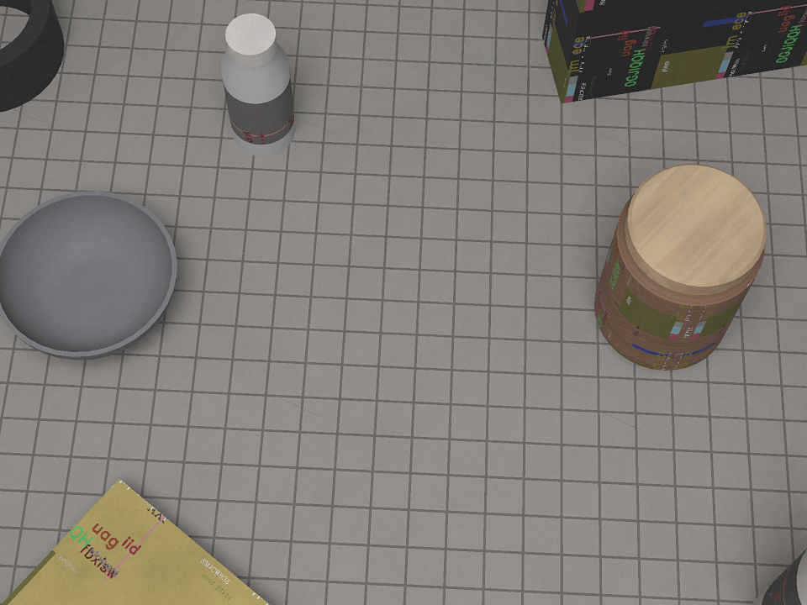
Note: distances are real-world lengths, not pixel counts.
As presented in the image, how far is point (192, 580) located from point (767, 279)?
0.404m

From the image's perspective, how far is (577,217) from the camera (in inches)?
36.69

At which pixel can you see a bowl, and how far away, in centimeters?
(86, 275), 90.5 centimeters

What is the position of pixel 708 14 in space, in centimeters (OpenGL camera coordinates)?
(19.1, 18.1, -90.4)

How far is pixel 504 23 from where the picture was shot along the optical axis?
0.995m

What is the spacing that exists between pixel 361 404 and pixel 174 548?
0.471ft

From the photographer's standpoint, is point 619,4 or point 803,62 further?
point 803,62

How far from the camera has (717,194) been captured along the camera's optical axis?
80.2 centimetres

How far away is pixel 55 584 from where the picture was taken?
80.4 cm

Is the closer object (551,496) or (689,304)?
(689,304)

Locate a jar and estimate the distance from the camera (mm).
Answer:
(679,265), 783 mm

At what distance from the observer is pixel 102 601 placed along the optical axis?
800 mm

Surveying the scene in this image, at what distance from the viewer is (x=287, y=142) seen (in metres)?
0.946

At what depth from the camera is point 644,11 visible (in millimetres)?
887

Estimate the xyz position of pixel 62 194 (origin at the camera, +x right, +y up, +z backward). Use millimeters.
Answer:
(-221, 70, -934)

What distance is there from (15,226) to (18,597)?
22.8cm

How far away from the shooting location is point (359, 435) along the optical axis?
0.867 meters

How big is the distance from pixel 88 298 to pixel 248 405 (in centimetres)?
12.3

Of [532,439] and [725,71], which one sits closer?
[532,439]
